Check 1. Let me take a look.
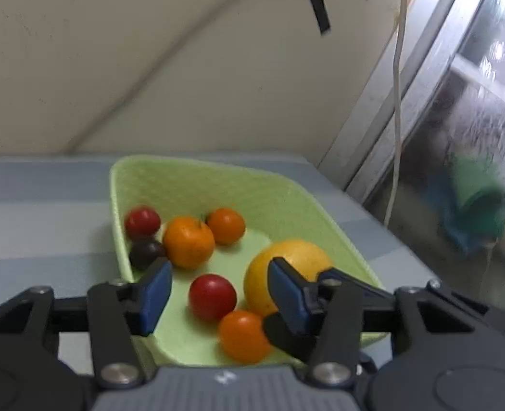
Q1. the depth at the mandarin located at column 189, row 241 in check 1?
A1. I'd say 234mm.

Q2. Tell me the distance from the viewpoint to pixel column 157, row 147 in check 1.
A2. 376mm, roughly.

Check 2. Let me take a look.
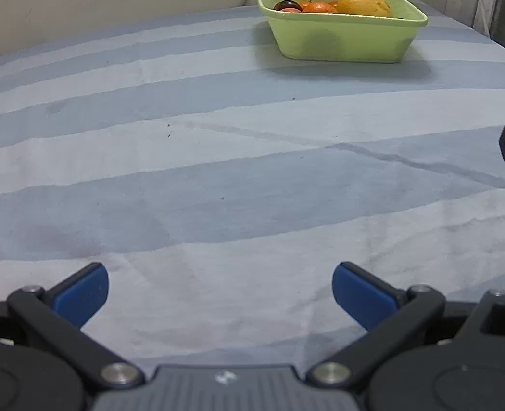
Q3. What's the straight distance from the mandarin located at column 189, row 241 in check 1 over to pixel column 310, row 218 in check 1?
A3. I get 112mm.

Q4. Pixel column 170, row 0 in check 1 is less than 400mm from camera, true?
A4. yes

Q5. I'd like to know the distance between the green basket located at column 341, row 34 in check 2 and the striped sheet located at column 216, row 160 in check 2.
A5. That's roughly 180mm.

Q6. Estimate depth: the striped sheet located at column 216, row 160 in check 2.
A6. It's 236mm away.

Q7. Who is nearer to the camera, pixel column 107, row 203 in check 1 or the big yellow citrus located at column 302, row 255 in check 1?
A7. I'd say the big yellow citrus located at column 302, row 255 in check 1.

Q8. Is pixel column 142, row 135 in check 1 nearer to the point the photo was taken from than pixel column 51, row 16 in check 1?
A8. no

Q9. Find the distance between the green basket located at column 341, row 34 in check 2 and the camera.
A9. 301mm from the camera.

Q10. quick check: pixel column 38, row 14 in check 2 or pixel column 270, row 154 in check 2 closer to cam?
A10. Closer: pixel column 270, row 154 in check 2

